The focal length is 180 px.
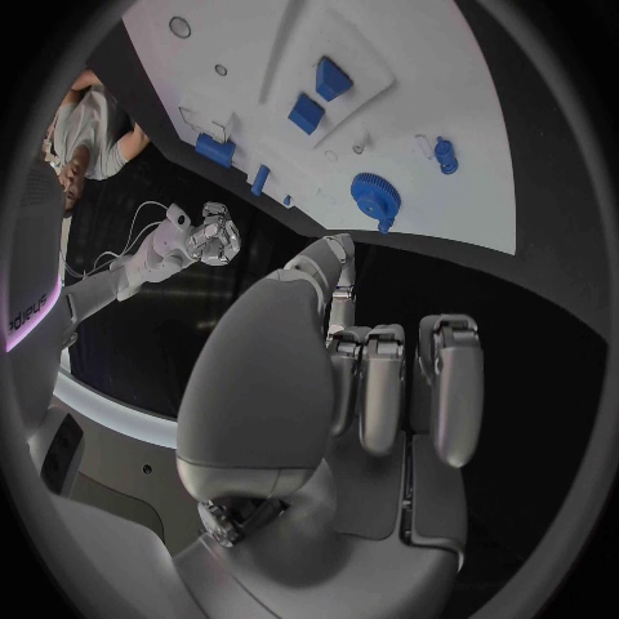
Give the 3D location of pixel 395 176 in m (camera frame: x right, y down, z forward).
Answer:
(0.081, -0.105, 0.138)

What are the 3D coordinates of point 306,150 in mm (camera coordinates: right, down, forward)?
(-6, -149, 168)

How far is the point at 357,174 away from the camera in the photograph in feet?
0.55

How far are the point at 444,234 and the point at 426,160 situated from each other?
0.304ft

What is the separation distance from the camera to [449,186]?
104mm

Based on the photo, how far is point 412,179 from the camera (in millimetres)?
128

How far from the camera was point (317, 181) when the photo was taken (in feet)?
0.73

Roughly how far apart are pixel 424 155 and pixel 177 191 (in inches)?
44.33

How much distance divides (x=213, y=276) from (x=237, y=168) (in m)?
0.80

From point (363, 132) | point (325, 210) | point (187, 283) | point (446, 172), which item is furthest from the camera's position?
point (187, 283)

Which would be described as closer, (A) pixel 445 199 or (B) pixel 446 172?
(B) pixel 446 172

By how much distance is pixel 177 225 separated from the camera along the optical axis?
11.21 inches

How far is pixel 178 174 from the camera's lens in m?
0.72

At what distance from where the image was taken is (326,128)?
117mm

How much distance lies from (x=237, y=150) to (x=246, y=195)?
0.28 meters

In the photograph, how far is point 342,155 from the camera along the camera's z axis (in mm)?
152

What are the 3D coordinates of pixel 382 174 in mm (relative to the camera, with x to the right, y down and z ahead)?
(72, -111, 147)

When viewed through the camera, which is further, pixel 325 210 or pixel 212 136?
pixel 325 210

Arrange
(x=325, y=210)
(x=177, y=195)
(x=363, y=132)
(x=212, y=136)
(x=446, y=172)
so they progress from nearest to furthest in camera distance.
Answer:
(x=446, y=172)
(x=363, y=132)
(x=212, y=136)
(x=325, y=210)
(x=177, y=195)

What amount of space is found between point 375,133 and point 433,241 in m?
0.16

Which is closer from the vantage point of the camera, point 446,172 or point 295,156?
point 446,172

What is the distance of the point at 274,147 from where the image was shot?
0.19 meters

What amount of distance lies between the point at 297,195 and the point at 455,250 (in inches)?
10.14
